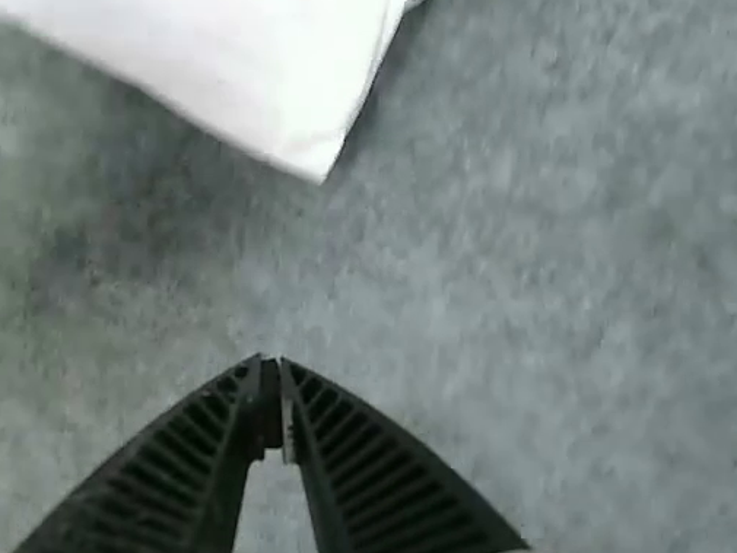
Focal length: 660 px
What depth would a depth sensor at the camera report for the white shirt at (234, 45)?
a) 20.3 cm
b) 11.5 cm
a) 20.3 cm
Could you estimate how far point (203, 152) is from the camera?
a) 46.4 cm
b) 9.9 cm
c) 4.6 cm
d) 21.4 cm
d) 21.4 cm
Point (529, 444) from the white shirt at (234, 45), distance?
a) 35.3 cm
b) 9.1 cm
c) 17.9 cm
c) 17.9 cm
